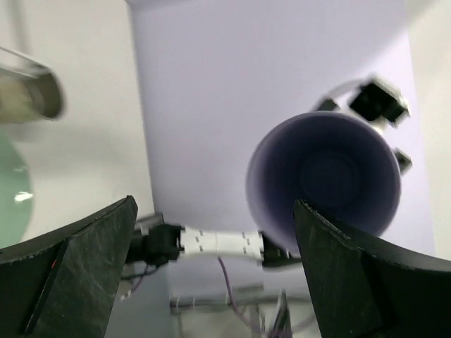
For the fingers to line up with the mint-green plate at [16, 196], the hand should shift 28.6 centimetres left.
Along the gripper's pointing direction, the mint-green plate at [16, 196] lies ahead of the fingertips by 12.9 centimetres.
